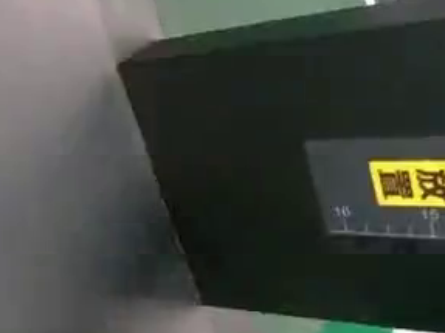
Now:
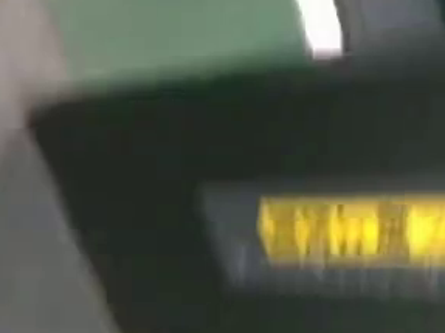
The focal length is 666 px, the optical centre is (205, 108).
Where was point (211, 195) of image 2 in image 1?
[312, 148]
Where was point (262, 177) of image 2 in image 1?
[372, 129]
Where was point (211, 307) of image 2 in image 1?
[300, 265]
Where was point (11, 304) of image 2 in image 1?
[97, 254]
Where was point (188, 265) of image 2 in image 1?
[279, 221]
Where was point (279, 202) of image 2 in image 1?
[387, 155]
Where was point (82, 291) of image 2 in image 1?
[162, 247]
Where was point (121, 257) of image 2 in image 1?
[206, 213]
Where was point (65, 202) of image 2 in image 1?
[150, 155]
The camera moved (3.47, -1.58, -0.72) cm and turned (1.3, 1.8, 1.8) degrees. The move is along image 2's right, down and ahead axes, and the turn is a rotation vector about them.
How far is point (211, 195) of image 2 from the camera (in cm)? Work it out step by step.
Match in image 1: (312, 148)
Lens distortion: small
With the camera's turn undone = (312, 148) rotated by (-1.3, -1.8, -1.8) degrees = (292, 160)
Shift in x = 292 − 211 = 81 px
Pixels from centre = 292 − 205 = 87 px
Depth = (focal length × move right − pixels from centre × move ahead) ÷ shift = (666 × 3.47 − 87 × (-0.72)) ÷ 81 = (2311.02 − (-62.64)) ÷ 81 = 2373.66 ÷ 81 = 29.3 cm
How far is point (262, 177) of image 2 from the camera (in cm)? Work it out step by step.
Match in image 1: (372, 129)
Lens distortion: small
With the camera's turn undone = (372, 129) rotated by (-1.3, -1.8, -1.8) degrees = (351, 139)
Shift in x = 351 − 262 = 89 px
Pixels from centre = 351 − 205 = 146 px
Depth = (focal length × move right − pixels from centre × move ahead) ÷ shift = (666 × 3.47 − 146 × (-0.72)) ÷ 89 = (2311.02 − (-105.12)) ÷ 89 = 2416.14 ÷ 89 = 27.1 cm
